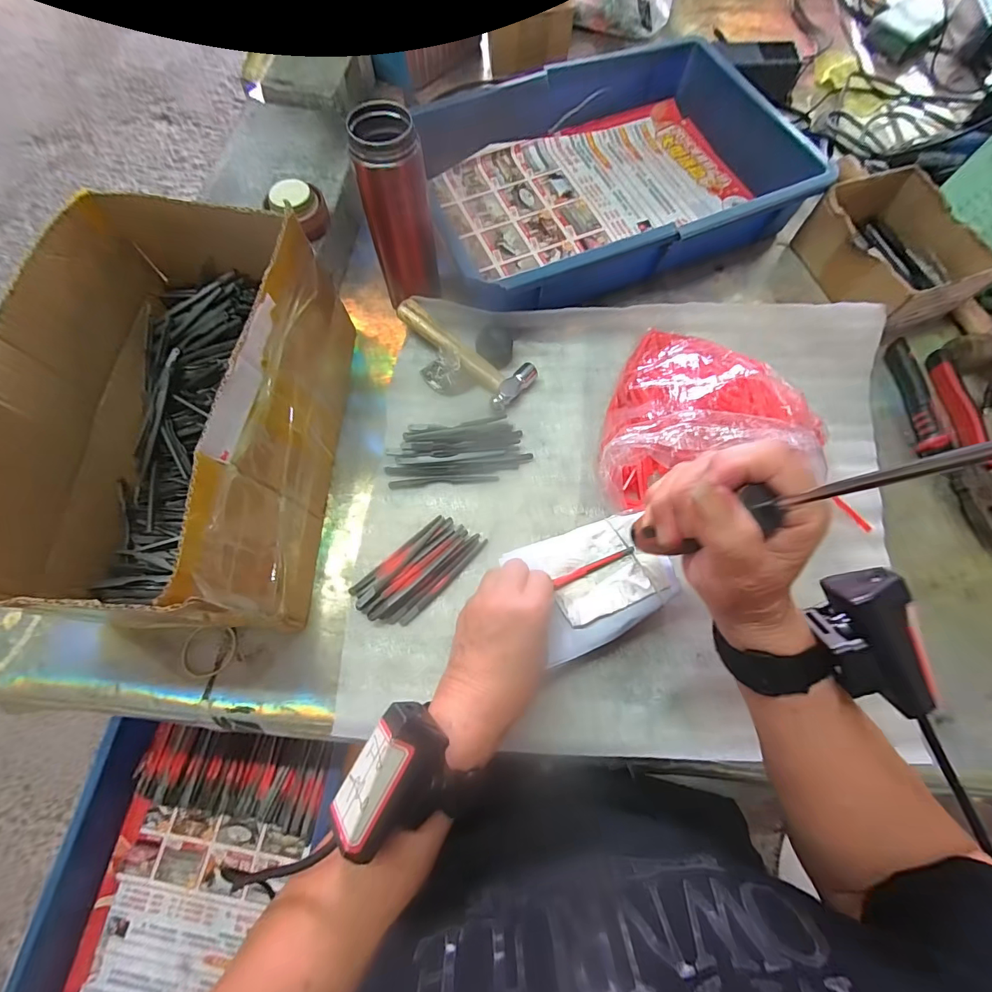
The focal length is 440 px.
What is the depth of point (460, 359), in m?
0.45
